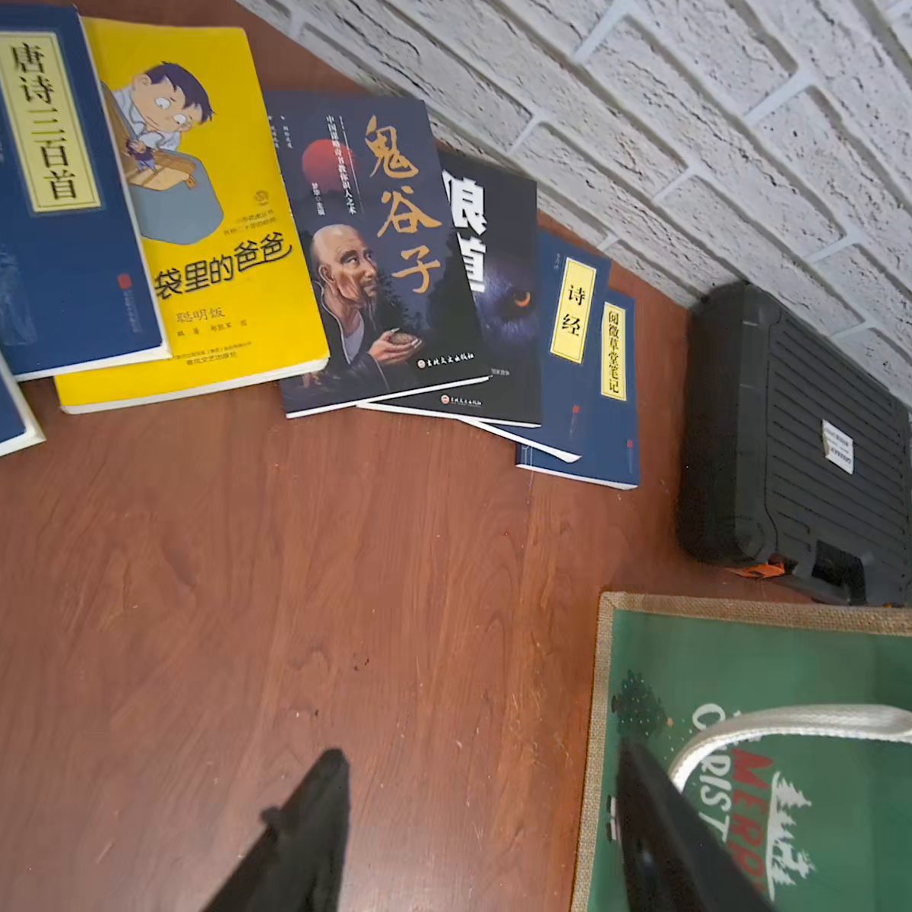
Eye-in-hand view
### The arm nudges the yellow cartoon book seen at column 182, row 93 directly toward the white handle seen at column 866, row 723. In which image direction does the yellow cartoon book seen at column 182, row 93 move, left or right?
right

### Is the horizontal gap from the yellow cartoon book seen at column 182, row 93 to the right edge bigger than half the image width?
yes

### Suppose the wrist-camera picture is spun 180 degrees. Of the white handle seen at column 866, row 723 or the yellow cartoon book seen at column 182, row 93, which ends up closer to the image's top?
the white handle

### If x were measured rightward from the left edge, which of the white handle seen at column 866, row 723 and the image centre would have the higher x, the centre or the object?
the object

